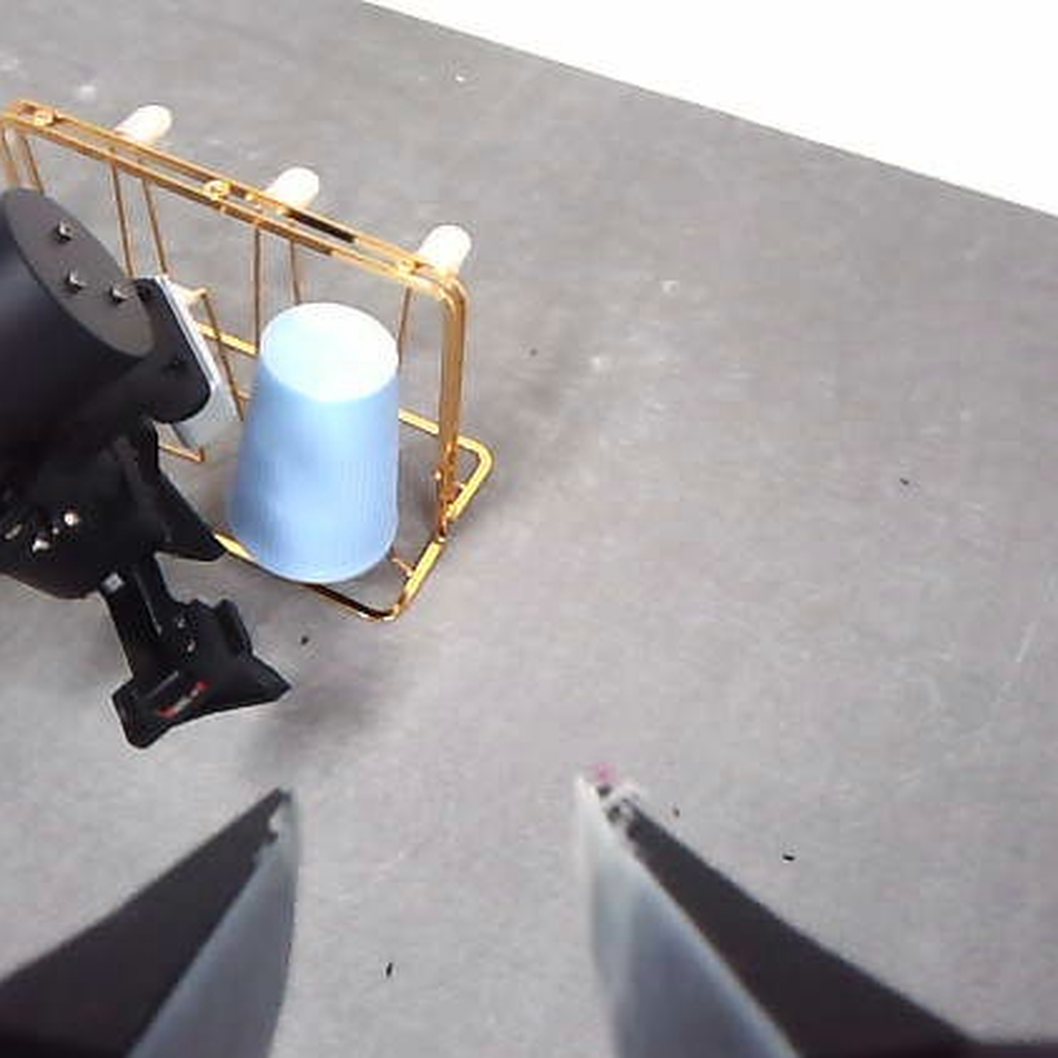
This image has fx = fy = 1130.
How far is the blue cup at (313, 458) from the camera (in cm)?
50.4
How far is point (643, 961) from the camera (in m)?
0.106
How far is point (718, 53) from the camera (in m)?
0.785
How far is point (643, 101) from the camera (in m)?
0.807
